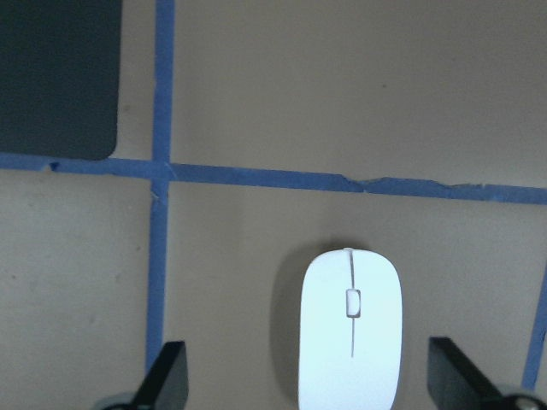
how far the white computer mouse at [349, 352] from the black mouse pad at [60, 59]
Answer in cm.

22.0 centimetres.

